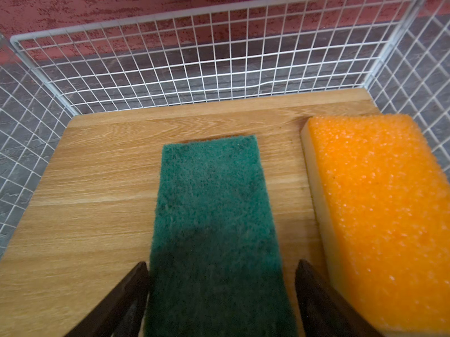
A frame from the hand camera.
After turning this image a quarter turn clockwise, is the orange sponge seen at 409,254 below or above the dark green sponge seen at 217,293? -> below
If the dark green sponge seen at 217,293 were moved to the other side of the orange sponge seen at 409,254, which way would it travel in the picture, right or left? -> right
